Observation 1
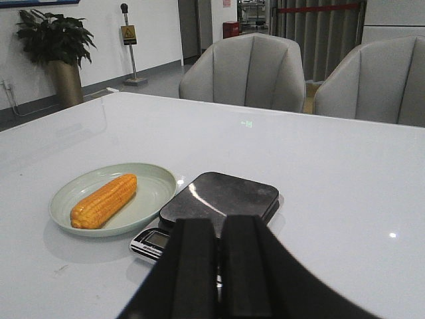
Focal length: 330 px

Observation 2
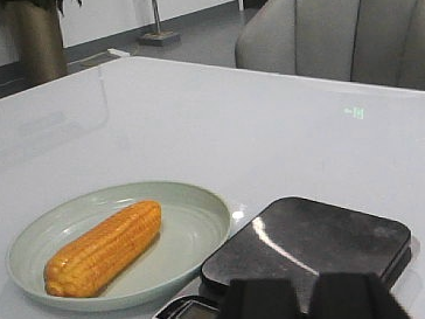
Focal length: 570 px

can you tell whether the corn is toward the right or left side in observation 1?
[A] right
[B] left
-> B
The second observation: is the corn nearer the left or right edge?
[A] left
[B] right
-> A
